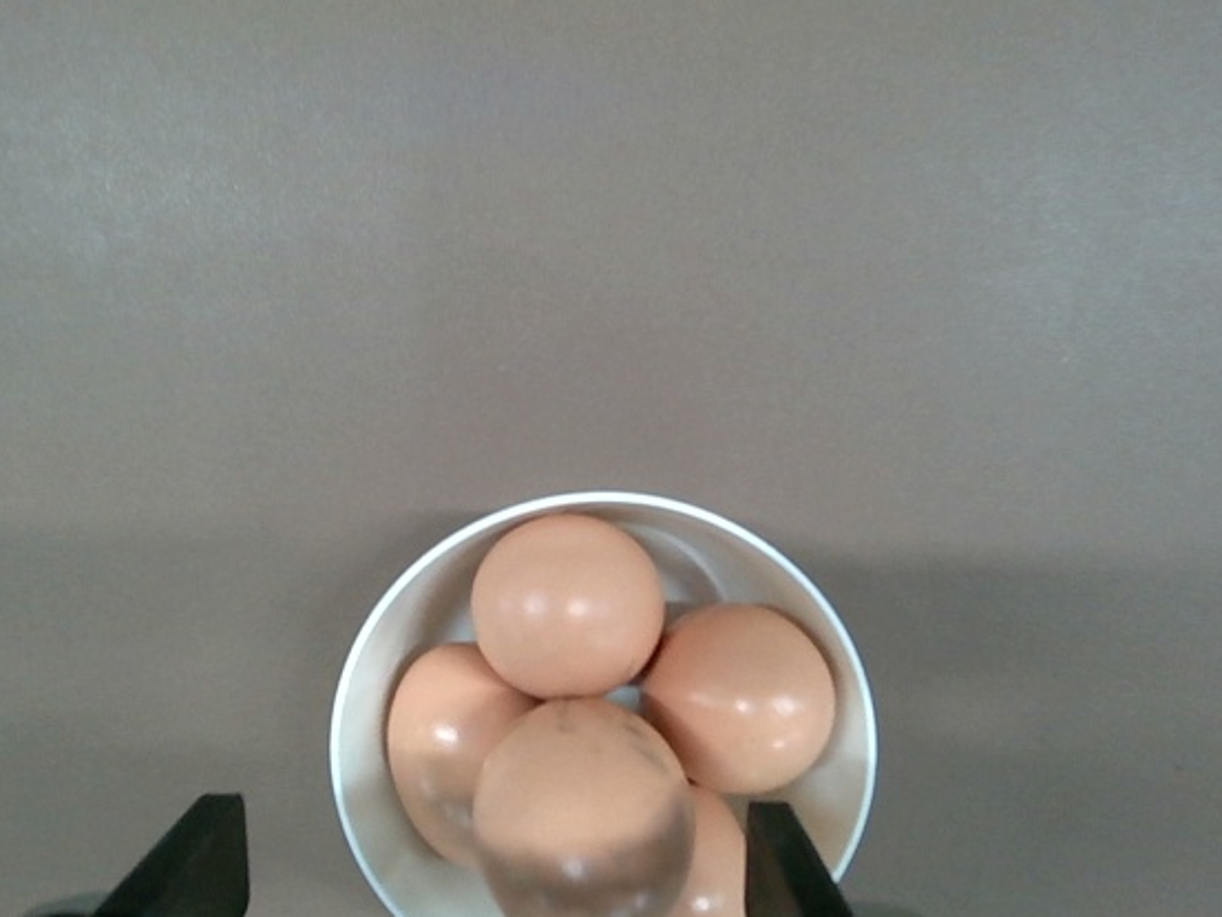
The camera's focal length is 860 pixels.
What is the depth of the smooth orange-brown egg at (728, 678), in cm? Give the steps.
Physical span ≈ 4.0 cm
Opposite edges: (685, 618), (798, 774)
Apparent span = √((798 - 685)² + (774 - 618)²) = 193 px
Distance from the camera = focal length × physical span / apparent span = 860 × 4.0 / 193 = 17.8 cm
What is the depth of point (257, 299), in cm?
21.5
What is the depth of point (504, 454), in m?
0.220
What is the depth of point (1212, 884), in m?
0.233
